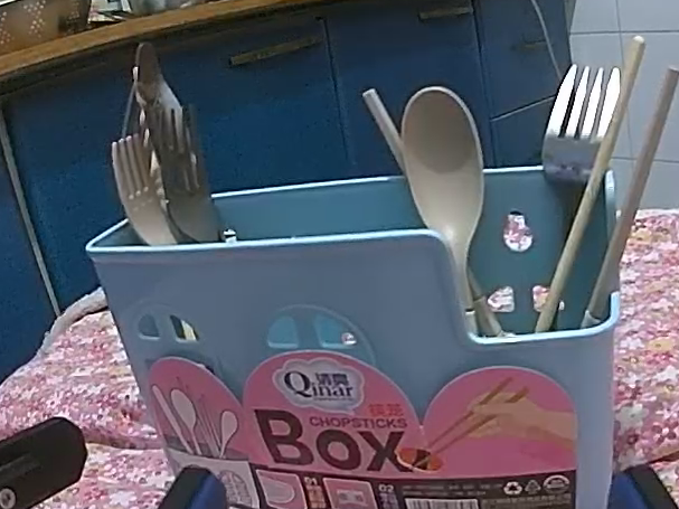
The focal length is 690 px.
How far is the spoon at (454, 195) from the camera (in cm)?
25.0
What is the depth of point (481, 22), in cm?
116.8
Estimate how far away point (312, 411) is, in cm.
22.7
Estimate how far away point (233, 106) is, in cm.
79.6
